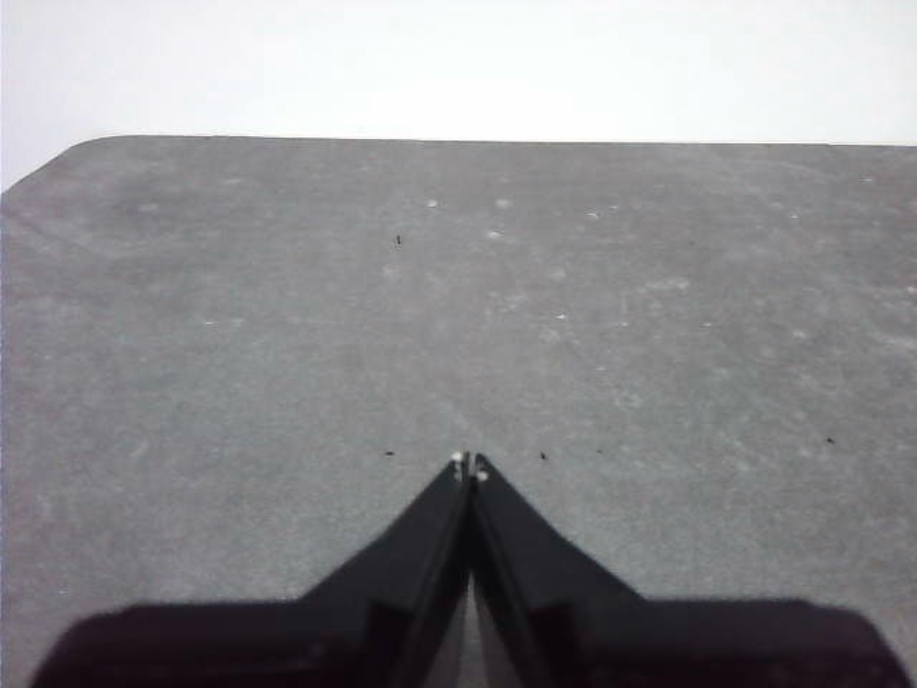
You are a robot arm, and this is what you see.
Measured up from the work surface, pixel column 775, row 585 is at 0.000 meters.
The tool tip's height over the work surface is 0.120 meters.
